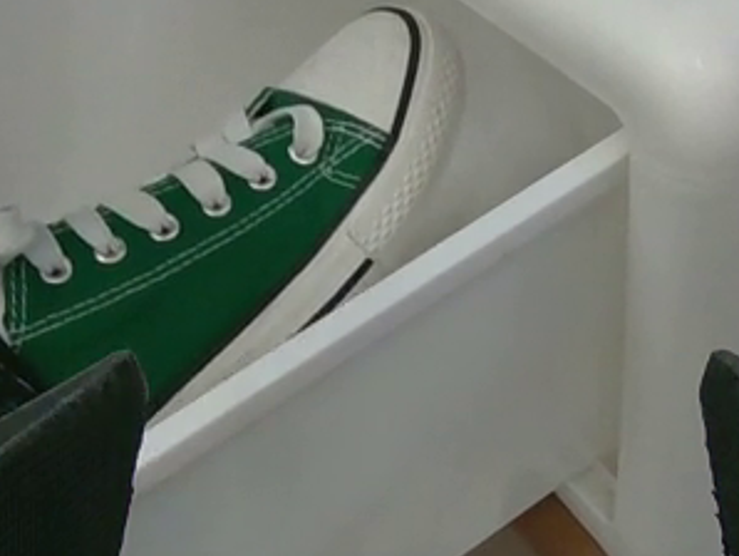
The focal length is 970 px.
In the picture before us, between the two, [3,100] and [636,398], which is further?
[3,100]

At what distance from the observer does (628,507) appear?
1.044 ft

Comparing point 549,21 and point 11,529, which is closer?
point 11,529

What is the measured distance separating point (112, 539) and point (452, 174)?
21.1cm

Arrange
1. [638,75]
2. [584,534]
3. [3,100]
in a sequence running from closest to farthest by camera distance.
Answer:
[638,75]
[584,534]
[3,100]

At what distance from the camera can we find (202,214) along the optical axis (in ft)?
1.01

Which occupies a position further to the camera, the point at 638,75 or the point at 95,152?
the point at 95,152

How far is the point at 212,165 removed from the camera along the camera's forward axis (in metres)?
0.32

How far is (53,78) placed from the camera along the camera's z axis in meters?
0.45

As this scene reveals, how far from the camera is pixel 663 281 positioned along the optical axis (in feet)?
0.78

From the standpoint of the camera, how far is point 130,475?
146mm

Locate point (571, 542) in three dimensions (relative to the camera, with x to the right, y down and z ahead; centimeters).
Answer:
(7.6, 9.9, 36.4)

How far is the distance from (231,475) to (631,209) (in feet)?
0.37

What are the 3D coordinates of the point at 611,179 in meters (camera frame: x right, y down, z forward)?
(0.058, -0.024, 0.228)

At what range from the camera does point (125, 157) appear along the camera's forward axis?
490 mm

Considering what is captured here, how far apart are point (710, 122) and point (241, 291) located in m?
0.16

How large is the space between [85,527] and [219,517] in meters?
0.11

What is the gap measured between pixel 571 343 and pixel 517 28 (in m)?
0.09

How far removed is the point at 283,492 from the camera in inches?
9.51

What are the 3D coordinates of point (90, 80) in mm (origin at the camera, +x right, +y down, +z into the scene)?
(-131, -93, 460)

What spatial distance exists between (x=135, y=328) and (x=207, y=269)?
2.8 centimetres

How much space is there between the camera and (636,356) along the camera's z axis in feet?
0.87

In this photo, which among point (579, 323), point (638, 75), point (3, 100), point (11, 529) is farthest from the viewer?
point (3, 100)
